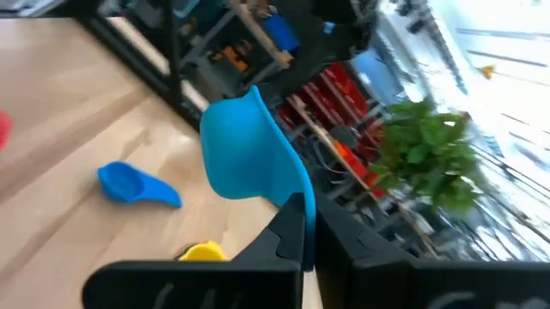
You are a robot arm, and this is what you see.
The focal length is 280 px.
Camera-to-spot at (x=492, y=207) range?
447 centimeters.
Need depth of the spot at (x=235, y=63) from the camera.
289 centimeters.
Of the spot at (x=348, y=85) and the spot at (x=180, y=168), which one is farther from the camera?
The spot at (x=348, y=85).
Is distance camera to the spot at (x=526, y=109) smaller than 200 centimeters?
No.
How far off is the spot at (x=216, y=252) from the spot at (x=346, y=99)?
391 centimeters.
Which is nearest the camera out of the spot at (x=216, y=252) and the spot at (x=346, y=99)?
The spot at (x=216, y=252).
